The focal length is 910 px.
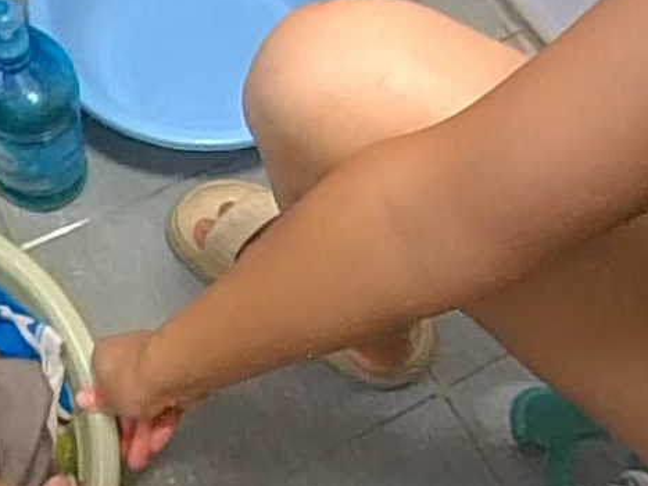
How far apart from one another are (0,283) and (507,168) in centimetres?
45.2

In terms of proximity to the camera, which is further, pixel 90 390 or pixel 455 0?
pixel 455 0

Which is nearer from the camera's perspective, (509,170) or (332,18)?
(509,170)

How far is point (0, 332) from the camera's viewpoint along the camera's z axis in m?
0.665

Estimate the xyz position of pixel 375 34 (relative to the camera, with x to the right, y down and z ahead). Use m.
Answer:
(0.024, -0.098, 0.428)

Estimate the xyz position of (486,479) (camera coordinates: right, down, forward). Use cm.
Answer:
(13.7, 20.1, 83.0)

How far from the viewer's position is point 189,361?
512mm

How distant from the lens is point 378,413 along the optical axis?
0.838 meters

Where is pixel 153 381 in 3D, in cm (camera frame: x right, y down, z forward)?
(-10.1, 8.2, 54.2)

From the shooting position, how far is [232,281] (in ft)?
1.573

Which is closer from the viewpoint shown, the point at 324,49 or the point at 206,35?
the point at 324,49

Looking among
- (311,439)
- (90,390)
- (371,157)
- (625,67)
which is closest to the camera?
(625,67)

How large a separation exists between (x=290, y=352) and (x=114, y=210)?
43.2 cm

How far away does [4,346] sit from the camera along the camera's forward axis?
663 millimetres

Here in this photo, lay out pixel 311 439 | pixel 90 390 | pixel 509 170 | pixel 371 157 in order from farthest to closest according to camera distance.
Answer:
pixel 311 439, pixel 90 390, pixel 371 157, pixel 509 170

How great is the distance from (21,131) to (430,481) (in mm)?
462

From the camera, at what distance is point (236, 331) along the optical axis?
1.564 feet

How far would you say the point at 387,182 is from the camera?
403 mm

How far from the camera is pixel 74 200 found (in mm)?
856

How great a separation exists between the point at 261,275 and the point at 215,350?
0.197 feet

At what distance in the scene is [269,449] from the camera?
0.808 metres

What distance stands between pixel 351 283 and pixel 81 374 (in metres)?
0.311

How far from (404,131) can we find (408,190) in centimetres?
3.9
